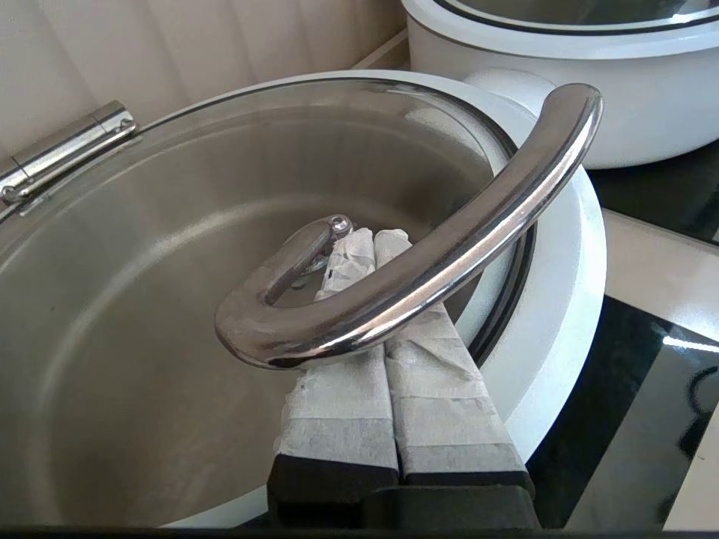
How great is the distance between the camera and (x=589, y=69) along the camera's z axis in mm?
362

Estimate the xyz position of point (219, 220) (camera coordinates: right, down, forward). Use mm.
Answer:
(-112, -39, 382)

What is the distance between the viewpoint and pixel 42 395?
281 millimetres

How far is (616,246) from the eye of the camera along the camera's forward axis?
378 mm

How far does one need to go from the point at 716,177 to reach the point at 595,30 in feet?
0.54

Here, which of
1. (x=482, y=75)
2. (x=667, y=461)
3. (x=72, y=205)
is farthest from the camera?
(x=482, y=75)

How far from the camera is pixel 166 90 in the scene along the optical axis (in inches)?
16.67

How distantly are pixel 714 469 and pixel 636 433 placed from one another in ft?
0.12

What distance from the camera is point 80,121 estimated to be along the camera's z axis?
14.40 inches

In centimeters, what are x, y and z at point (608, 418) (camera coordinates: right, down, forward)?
(14.6, 8.8, 29.3)

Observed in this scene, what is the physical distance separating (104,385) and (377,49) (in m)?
0.51

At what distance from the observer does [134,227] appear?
0.36 metres

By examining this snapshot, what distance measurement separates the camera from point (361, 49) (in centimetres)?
60.1

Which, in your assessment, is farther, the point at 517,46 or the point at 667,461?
the point at 517,46

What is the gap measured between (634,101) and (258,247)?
1.001 feet

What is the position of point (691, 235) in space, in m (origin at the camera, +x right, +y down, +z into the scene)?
(0.247, -0.025, 0.374)

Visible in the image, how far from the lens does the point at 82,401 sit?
11.58 inches

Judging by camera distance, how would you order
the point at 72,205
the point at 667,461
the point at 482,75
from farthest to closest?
the point at 482,75 > the point at 72,205 > the point at 667,461

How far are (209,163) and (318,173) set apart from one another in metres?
0.09

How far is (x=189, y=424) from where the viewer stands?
30.5cm

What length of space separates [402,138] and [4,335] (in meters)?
0.27

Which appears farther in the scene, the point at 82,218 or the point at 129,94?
the point at 129,94

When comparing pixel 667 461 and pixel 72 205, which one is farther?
pixel 72 205
